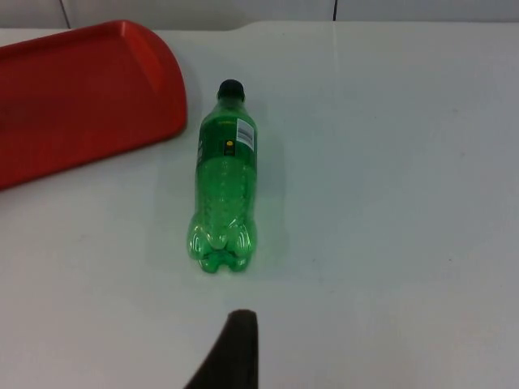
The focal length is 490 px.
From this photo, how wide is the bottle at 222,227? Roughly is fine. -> approximately 6 cm
